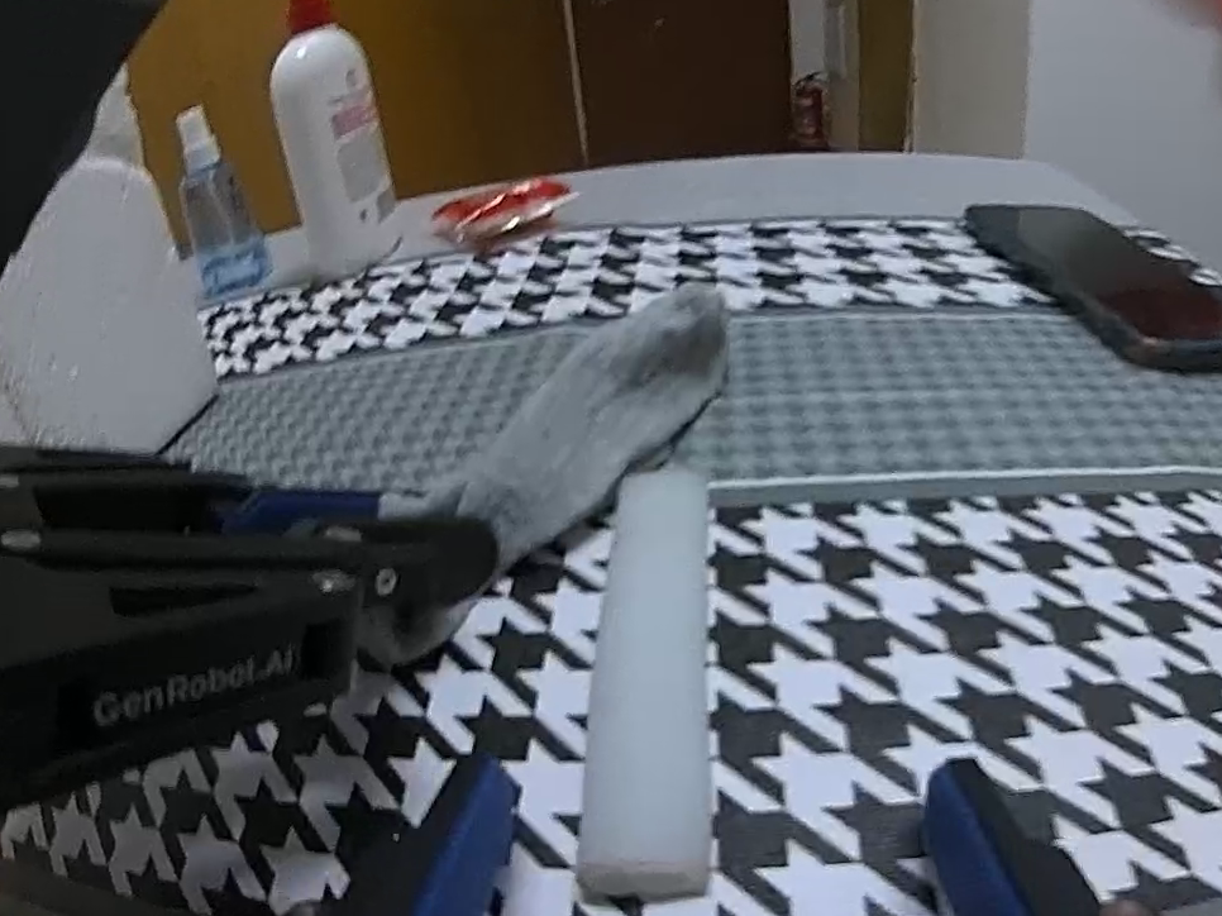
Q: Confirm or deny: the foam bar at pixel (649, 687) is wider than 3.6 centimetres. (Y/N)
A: N
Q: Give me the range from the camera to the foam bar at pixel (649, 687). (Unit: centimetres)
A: 14.4 centimetres
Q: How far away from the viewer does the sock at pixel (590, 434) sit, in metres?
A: 0.205 metres
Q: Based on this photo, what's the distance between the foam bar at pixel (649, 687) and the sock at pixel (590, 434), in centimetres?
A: 8.7 centimetres
